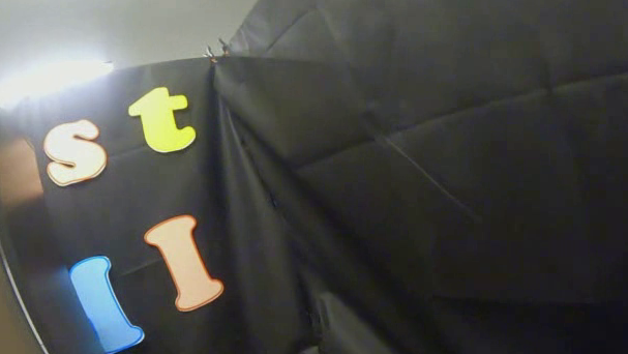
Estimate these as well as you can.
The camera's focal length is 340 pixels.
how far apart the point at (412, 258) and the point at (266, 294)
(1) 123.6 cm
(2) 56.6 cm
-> 2
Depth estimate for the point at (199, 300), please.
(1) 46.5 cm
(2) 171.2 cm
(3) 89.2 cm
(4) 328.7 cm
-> 3
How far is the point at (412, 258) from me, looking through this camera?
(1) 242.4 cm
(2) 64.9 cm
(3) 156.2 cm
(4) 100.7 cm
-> 2
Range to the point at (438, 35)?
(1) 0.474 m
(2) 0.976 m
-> 1
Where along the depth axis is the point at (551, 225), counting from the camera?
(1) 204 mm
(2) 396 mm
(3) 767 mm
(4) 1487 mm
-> 2
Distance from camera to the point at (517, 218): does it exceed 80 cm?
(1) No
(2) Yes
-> 1
